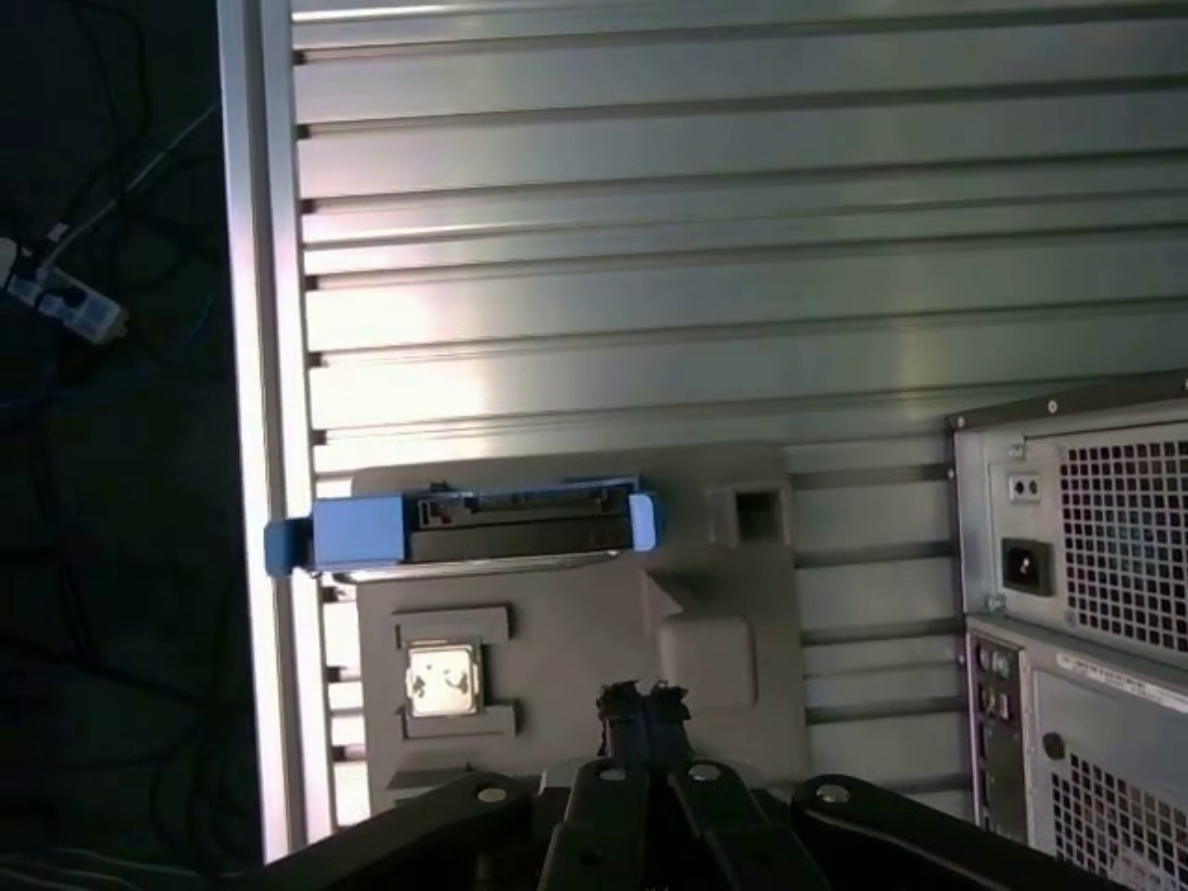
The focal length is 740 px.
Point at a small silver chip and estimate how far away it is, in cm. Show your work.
Position in the image: (442, 669)
Edges: (405, 680), (477, 680)
Span in the image = 477 - 405 = 72 px
Physical span: about 3.4 cm
Depth = focal length * physical span / span in the image = 740 * 3.4 / 72 = 34.9 cm
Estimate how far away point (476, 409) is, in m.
0.372
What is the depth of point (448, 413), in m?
0.372
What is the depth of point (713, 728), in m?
0.363
